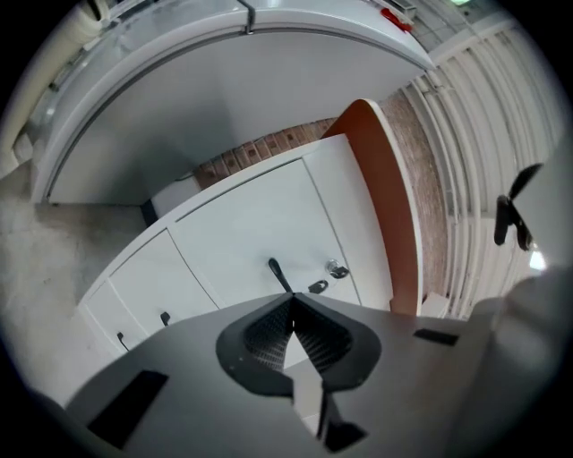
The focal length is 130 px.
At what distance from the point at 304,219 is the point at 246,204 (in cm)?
7.1

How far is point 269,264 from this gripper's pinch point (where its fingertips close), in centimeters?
5.7

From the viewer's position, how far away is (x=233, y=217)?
0.482 feet

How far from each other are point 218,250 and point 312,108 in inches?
26.94

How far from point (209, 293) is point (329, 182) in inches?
8.38

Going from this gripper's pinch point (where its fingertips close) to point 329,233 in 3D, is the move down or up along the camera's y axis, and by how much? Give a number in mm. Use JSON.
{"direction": "up", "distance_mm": 45}

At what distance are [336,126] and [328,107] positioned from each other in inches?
22.15

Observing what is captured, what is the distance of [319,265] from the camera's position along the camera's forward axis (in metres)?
0.175

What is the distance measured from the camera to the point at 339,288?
0.187m

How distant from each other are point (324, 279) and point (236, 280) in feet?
0.385

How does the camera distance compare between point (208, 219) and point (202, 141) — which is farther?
point (202, 141)

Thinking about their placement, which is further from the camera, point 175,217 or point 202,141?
point 202,141

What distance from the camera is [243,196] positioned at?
14.6 cm

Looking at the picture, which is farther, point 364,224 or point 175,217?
point 364,224

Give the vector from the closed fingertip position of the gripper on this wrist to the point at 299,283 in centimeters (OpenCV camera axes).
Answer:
(0.7, 2.1, 6.3)

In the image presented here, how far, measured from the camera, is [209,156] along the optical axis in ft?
1.690

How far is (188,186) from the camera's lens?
557 millimetres

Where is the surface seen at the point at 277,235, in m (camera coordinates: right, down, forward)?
(-0.012, 0.010, 0.160)

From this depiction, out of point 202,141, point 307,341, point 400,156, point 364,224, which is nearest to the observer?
point 307,341

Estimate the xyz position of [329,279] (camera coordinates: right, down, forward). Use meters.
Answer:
(0.058, 0.074, 0.181)

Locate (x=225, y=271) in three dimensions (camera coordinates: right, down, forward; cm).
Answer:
(-7.7, 5.4, 15.2)

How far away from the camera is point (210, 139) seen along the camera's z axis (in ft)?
1.344

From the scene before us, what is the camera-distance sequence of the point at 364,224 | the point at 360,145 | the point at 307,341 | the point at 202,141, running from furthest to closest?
the point at 202,141 → the point at 364,224 → the point at 360,145 → the point at 307,341

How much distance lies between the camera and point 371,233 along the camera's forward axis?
0.186m

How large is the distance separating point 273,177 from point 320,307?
0.137 m

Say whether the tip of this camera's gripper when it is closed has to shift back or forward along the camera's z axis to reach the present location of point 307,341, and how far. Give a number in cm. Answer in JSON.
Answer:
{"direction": "back", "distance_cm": 3.1}

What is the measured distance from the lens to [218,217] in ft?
0.471
